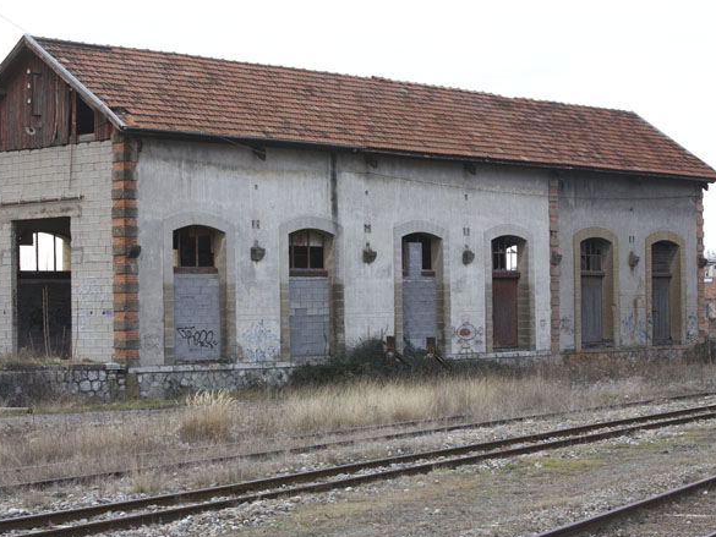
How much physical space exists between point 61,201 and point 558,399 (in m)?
10.1

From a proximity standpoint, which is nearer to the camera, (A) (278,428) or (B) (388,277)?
(A) (278,428)

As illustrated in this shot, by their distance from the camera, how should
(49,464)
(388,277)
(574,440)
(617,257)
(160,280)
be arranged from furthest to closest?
1. (617,257)
2. (388,277)
3. (160,280)
4. (574,440)
5. (49,464)

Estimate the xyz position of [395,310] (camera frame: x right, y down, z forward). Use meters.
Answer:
(0.84, 0.92, 24.83)

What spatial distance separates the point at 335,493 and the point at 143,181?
1105 cm

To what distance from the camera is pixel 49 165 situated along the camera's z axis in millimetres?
21614

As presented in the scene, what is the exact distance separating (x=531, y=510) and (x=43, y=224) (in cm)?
1557

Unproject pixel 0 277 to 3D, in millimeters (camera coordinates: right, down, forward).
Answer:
(-7156, 171, 22089)

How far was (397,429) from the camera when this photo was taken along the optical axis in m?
16.6

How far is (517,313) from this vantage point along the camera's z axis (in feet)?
90.7

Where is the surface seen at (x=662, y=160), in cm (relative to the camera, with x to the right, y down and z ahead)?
(839, -297, 3107)

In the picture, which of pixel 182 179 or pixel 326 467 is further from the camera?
pixel 182 179

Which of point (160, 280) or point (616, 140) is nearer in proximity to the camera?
point (160, 280)

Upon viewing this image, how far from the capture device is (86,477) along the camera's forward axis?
11.6 meters

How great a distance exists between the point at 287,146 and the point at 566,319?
9.63 metres

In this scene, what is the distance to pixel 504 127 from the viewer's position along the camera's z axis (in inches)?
1114

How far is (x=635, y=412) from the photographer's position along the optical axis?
18.8 meters

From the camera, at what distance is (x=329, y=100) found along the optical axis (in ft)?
82.3

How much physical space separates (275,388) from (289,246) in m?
3.07

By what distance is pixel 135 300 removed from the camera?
2045cm

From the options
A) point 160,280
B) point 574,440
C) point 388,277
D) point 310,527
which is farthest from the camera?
point 388,277

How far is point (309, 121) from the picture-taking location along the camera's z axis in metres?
23.6

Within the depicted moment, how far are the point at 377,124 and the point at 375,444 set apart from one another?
1205 centimetres
